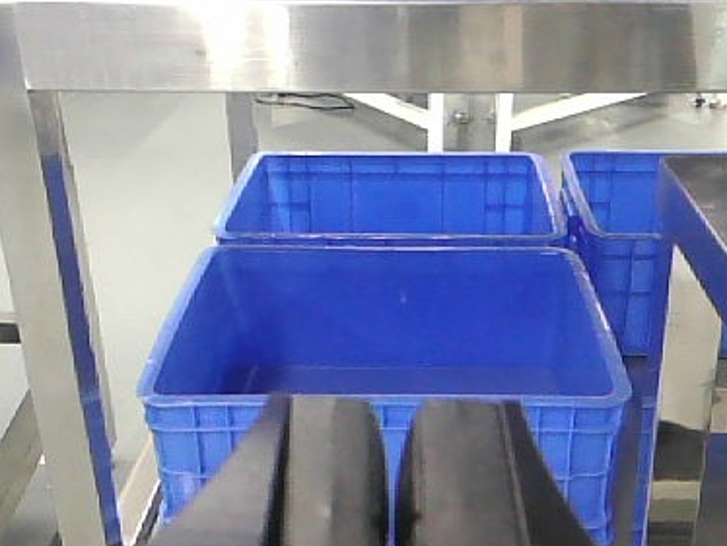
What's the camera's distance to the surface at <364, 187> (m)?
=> approximately 1.360 m
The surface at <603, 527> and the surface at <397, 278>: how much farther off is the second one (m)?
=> approximately 0.220 m
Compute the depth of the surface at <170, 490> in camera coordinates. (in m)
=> approximately 0.844 m
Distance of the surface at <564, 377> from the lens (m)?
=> approximately 1.035 m
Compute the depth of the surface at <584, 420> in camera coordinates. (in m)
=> approximately 0.815 m
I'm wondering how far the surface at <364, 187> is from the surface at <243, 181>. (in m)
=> approximately 0.195 m
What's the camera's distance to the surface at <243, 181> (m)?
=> approximately 1.244 m
